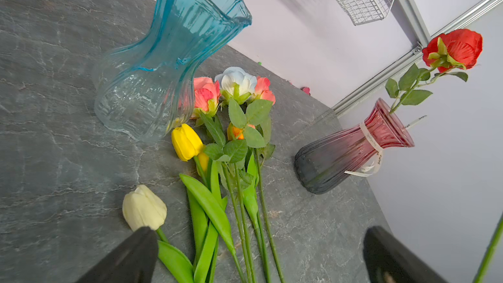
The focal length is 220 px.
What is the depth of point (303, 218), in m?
0.421
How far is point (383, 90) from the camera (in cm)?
84.3
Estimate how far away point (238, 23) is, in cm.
19.4
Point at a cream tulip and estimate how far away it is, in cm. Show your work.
Pixel: (143, 206)
Opposite edges: (129, 192), (157, 228)
Apparent size = √((157 - 129)² + (228 - 192)²) = 46 px
Physical size ≈ 4.3 cm
Depth = focal length × physical size / apparent size = 220 × 4.3 / 46 = 20.6 cm
